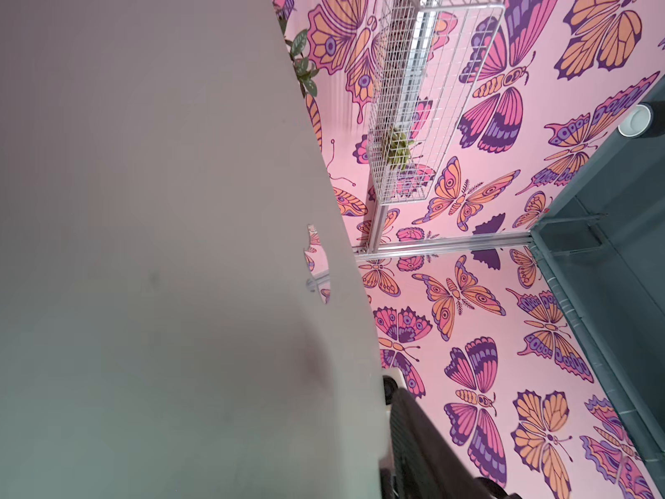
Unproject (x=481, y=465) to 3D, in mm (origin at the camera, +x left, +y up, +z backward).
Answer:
(-341, -465, -657)

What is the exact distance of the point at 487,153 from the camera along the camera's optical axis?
672 mm

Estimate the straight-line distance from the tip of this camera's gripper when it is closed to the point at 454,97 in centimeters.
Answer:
60.2

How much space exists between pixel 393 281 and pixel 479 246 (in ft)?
1.062

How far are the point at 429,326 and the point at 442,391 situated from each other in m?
0.159

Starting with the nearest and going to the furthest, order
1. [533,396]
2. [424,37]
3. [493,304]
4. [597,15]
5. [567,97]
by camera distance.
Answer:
[424,37], [597,15], [567,97], [533,396], [493,304]

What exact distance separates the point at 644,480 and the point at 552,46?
2.907ft

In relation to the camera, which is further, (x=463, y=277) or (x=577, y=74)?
(x=463, y=277)

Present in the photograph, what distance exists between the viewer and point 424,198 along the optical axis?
0.758 m

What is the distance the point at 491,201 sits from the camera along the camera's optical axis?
32.19 inches

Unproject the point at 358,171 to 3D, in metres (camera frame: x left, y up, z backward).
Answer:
(-0.061, 0.175, -0.663)

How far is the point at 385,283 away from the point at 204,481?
0.831 metres

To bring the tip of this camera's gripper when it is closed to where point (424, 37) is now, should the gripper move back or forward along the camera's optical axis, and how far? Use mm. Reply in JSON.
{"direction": "forward", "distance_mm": 309}

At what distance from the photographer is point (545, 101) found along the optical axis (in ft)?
1.919

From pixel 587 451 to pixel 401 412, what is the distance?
2.985ft

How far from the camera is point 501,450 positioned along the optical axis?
671 mm

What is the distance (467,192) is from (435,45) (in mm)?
415

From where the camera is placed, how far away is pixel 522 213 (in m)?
0.887

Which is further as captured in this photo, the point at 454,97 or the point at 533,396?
the point at 533,396

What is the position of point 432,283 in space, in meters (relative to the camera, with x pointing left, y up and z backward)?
(-0.307, -0.099, -0.877)

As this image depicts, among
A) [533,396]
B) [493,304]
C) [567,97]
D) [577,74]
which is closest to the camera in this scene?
[577,74]

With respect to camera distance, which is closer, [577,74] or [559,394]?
[577,74]

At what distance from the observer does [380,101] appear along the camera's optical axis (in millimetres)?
500

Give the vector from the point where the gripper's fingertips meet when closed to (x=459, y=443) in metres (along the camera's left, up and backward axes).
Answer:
(-0.301, -0.383, -0.580)

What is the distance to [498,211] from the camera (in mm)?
860

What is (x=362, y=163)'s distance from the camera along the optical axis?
0.646 metres

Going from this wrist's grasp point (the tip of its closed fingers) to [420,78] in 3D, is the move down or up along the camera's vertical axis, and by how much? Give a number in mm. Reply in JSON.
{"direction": "up", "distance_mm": 310}
